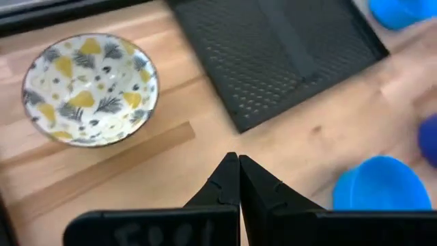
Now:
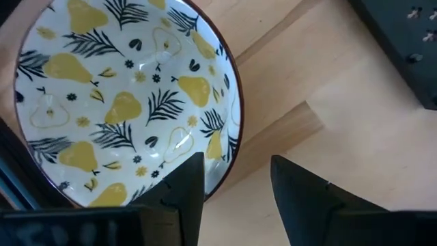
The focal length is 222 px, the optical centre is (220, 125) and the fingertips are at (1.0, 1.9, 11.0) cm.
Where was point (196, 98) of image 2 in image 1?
[131, 104]
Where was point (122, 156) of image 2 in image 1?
[72, 124]
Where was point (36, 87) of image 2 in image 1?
[45, 65]
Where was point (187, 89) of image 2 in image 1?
[127, 98]
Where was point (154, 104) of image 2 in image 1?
[103, 103]
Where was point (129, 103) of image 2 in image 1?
[87, 98]
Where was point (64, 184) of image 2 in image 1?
[36, 118]
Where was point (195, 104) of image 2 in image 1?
[130, 106]
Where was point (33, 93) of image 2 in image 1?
[41, 68]
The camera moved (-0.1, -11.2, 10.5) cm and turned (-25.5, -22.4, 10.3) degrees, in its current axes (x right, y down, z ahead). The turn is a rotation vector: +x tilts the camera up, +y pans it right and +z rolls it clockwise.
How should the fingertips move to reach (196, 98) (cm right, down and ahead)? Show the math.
In image 1: (131, 104)
Lens distortion: small
Without the rotation = (131, 104) rotated by (25.5, 22.4, -10.3) degrees = (206, 9)
Disparity in y = 9 - 98 = -89 px
Pixels from centre = 9 - 125 = -116 px
Depth = (focal length · move down - pixels from centre · move ahead) / disparity = (222 · (-11.2) - (-116) · 10.5) / (-89) = (-2486.4 - (-1218)) / (-89) = -1268.4 / (-89) = 14.3 cm
Right of the camera = (x - centre x) · depth / focal length = (196 - 220) · 14.3 / 222 = -1.5 cm
Down from the camera = (y - centre y) · depth / focal length = (98 - 125) · 14.3 / 222 = -1.7 cm
Offset = (right, down, depth) - fingertips = (-1.5, -1.7, 14.3) - (1.0, 1.9, 11.0) = (-2.5, -3.6, 3.3) cm
If I closed now, would that point be between the fingertips? no
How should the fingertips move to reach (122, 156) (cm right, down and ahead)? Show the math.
In image 1: (72, 124)
Lens distortion: small
Without the rotation = (72, 124) rotated by (25.5, 22.4, -10.3) degrees = (163, 44)
Disparity in y = 44 - 156 = -112 px
Pixels from centre = 44 - 125 = -81 px
Depth = (focal length · move down - pixels from centre · move ahead) / disparity = (222 · (-11.2) - (-81) · 10.5) / (-112) = (-2486.4 - (-850.5)) / (-112) = -1635.9 / (-112) = 14.6 cm
Right of the camera = (x - centre x) · depth / focal length = (122 - 220) · 14.6 / 222 = -6.4 cm
Down from the camera = (y - centre y) · depth / focal length = (156 - 125) · 14.6 / 222 = 2.0 cm
Offset = (right, down, depth) - fingertips = (-6.4, 2.0, 14.6) - (1.0, 1.9, 11.0) = (-7.4, 0.1, 3.6) cm
If I closed now, would that point be between the fingertips? no
